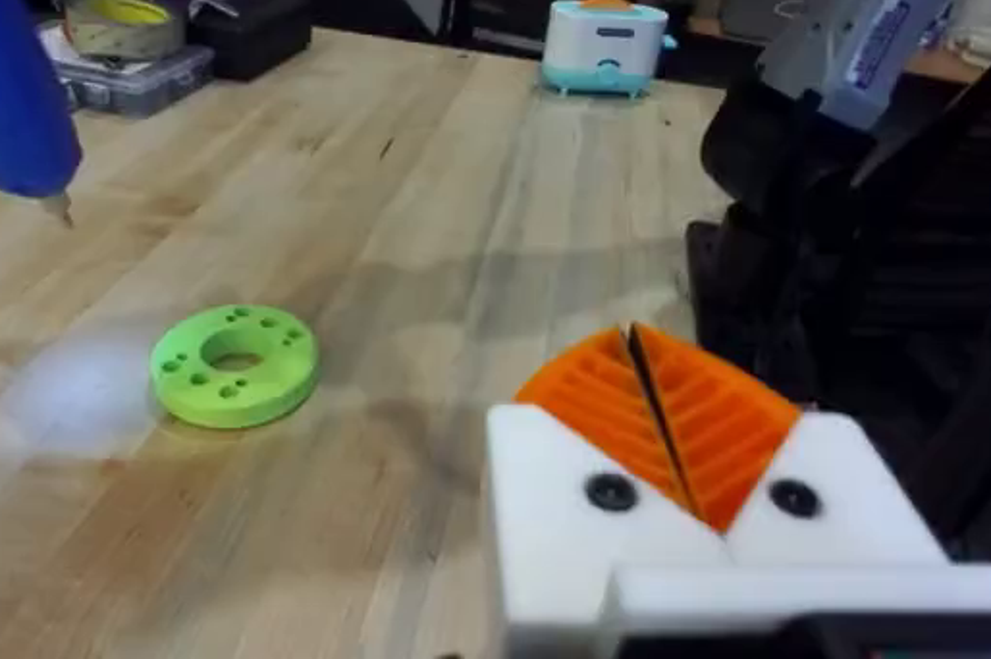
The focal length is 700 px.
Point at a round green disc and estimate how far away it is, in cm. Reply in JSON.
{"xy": [236, 359], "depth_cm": 40.6}
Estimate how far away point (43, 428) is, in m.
0.357
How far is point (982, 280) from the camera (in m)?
1.199
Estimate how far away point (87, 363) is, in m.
0.398
